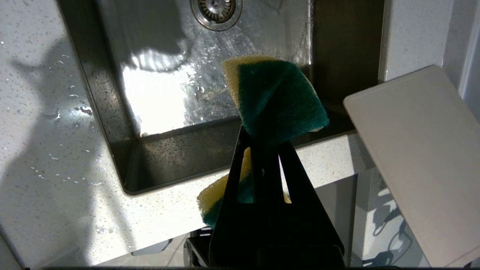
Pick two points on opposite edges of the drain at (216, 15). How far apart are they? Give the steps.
Physical size ~ 10.1 cm
Edge pixels: (194, 15), (239, 15)
Apparent size = 239 - 194 = 45 px
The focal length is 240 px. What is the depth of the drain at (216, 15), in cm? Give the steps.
Distance from the camera = focal length * physical size / apparent size = 240 * 10.1 / 45 = 53.9 cm
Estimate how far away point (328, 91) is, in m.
0.622
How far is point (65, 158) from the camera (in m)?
0.320
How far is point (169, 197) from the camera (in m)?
0.391
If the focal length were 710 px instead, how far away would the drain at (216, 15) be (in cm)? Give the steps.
Distance from the camera = focal length * physical size / apparent size = 710 * 10.1 / 45 = 159.4 cm
